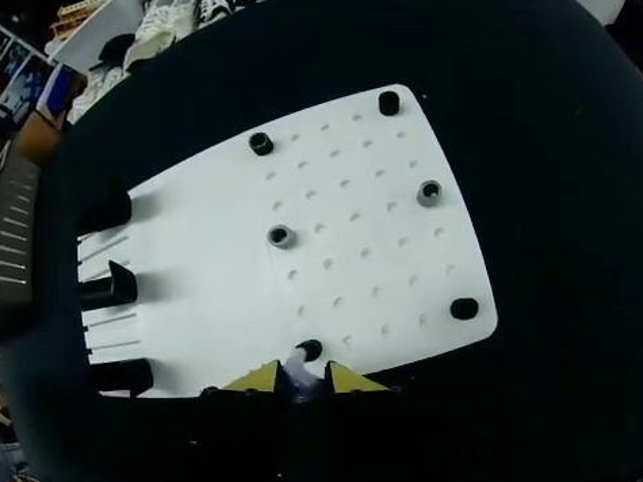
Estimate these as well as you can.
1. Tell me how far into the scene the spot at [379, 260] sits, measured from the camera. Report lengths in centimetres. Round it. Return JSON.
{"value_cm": 14}
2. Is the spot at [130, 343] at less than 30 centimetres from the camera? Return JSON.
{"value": true}
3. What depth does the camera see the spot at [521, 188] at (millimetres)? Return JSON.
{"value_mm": 142}
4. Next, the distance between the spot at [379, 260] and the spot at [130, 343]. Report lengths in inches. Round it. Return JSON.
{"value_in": 7}
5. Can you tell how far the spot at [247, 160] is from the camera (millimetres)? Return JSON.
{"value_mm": 170}
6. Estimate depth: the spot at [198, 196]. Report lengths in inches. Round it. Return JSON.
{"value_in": 7}
